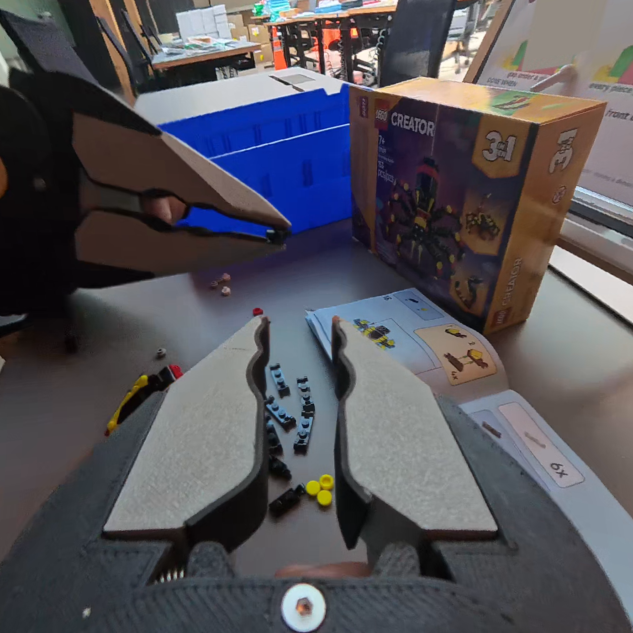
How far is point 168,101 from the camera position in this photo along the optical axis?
1449 mm

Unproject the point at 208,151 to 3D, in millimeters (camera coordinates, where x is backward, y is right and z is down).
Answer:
(-536, -153, -225)

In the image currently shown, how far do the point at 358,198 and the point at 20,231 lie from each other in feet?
0.93

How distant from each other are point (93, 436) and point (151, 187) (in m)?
0.18

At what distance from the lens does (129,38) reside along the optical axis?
428.4 cm

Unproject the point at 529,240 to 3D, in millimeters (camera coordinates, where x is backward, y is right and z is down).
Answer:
(-239, 130, -44)

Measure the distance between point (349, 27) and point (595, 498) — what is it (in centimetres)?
486.4

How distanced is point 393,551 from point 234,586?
0.03 meters

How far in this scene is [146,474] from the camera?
6.8cm

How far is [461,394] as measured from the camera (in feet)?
0.77

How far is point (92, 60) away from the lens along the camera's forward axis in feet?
16.23

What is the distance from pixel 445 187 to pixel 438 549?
25.1cm

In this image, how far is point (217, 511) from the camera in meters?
0.06

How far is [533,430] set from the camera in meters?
0.21

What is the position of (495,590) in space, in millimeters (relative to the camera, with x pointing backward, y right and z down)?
(-52, 27, 41)

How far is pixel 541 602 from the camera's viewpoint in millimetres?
51

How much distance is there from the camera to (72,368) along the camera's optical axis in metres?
0.30

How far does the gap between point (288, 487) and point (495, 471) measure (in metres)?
0.15
